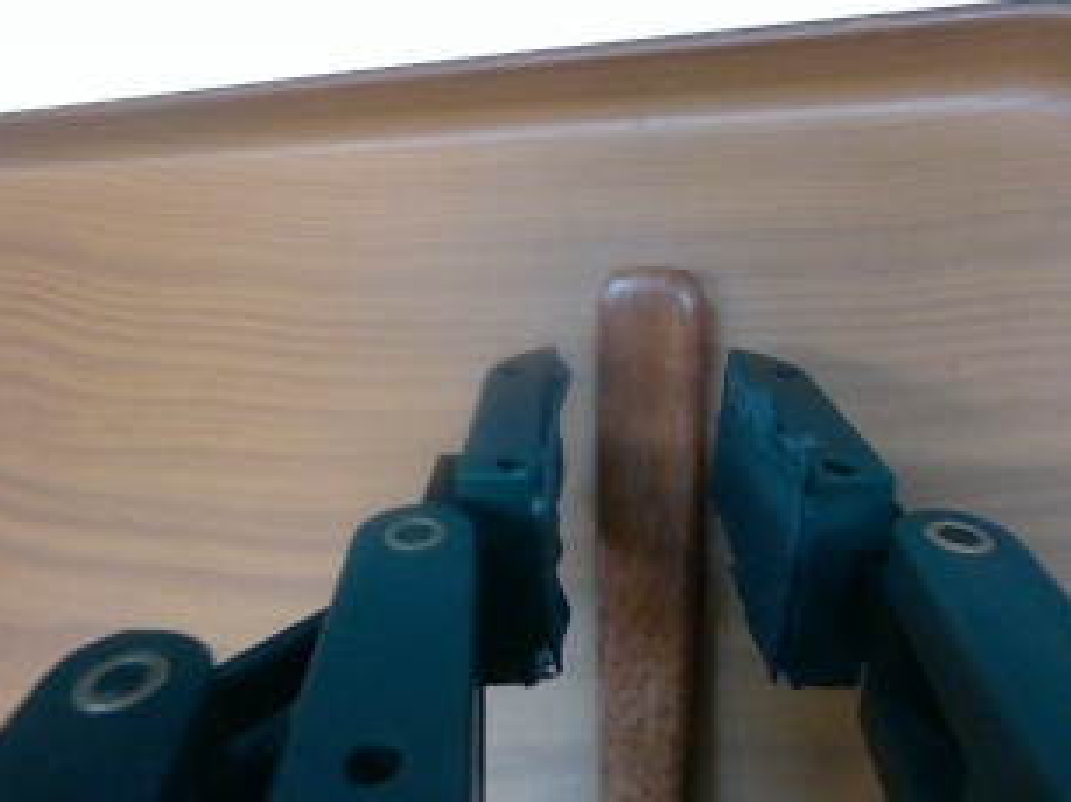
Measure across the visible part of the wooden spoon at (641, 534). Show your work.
Real span: about 1.5 cm
Edges: (596, 534), (698, 534)
Span in pixels = 698 - 596 = 102 px
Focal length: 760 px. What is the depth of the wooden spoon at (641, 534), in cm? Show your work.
Depth = focal length * real span / span in pixels = 760 * 1.5 / 102 = 11.2 cm
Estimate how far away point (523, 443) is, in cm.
8.0
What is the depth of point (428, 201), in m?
0.143
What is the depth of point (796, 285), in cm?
11.6
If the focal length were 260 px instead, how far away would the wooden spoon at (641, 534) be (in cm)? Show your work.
Depth = focal length * real span / span in pixels = 260 * 1.5 / 102 = 3.8 cm
